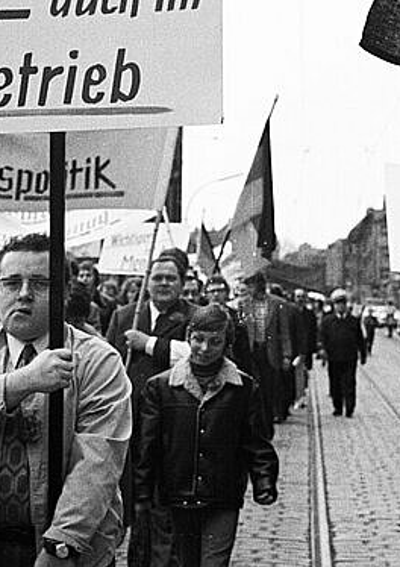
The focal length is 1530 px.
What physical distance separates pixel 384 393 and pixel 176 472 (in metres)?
20.8

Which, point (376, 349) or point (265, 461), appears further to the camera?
point (376, 349)

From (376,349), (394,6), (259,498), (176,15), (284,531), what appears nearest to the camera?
(394,6)

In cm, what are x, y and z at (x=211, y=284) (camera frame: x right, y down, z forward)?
(10, 1, 1334)

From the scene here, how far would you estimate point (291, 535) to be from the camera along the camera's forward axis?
420 inches

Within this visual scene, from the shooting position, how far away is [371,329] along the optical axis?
4772 cm

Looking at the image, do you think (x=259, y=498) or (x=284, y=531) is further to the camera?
(x=284, y=531)

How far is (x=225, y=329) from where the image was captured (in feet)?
23.2

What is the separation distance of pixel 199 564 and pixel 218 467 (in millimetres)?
450

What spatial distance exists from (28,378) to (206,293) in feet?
30.3

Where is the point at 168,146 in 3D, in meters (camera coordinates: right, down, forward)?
(-0.16, -0.72, 7.96)

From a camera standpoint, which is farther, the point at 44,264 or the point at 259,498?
the point at 259,498

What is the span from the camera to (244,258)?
12.0 meters

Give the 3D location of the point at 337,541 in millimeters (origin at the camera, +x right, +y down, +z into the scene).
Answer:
(919, 1733, 10320)

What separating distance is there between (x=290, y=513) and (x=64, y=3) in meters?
7.77

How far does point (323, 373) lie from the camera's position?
3760 centimetres

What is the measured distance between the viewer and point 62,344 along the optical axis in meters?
4.45

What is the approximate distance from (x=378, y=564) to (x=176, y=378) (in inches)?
116

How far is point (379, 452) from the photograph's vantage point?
1630 centimetres

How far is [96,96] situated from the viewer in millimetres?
4534

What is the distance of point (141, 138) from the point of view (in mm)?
8082

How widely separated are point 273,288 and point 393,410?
9.76 feet

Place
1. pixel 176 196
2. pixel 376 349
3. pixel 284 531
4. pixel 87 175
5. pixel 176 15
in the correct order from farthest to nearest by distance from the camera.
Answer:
pixel 376 349, pixel 176 196, pixel 284 531, pixel 87 175, pixel 176 15
